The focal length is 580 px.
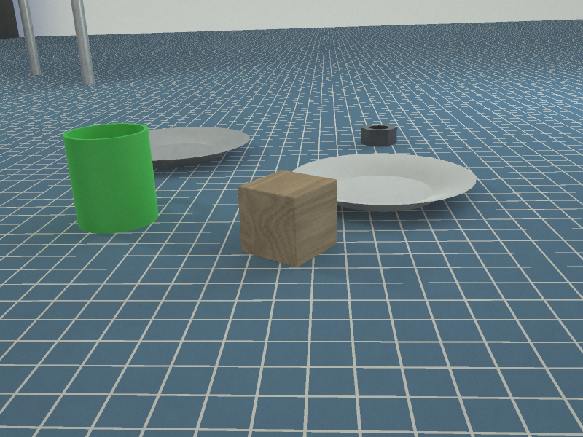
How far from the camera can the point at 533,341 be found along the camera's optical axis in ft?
0.967

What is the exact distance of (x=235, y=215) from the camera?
1.608 feet

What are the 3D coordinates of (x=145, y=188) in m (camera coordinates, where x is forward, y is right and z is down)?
(0.465, -0.118, -0.024)

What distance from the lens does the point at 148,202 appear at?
0.471m

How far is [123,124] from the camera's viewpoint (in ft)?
1.612

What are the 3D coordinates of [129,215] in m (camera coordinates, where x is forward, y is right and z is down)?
(0.459, -0.129, -0.003)

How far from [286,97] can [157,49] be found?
181.0 cm

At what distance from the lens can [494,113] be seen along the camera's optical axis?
89.0 cm

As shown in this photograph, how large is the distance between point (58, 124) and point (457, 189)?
0.689m

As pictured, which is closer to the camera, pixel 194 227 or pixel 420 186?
pixel 194 227

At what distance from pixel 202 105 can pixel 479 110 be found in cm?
48.7

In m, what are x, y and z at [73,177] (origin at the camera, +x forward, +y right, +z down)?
(0.453, -0.172, -0.032)

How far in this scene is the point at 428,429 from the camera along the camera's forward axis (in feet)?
0.775

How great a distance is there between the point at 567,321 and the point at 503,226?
0.143 meters

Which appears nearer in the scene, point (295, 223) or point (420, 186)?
point (295, 223)

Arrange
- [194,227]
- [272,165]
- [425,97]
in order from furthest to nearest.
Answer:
1. [425,97]
2. [272,165]
3. [194,227]

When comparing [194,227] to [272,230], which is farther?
[194,227]

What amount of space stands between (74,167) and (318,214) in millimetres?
197

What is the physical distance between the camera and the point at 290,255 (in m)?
0.386

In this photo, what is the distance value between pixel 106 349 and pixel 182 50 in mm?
2441

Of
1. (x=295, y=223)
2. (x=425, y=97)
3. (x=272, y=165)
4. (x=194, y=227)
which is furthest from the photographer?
(x=425, y=97)

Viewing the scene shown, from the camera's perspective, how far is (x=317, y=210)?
39.3 centimetres

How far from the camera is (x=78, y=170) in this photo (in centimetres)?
44.6
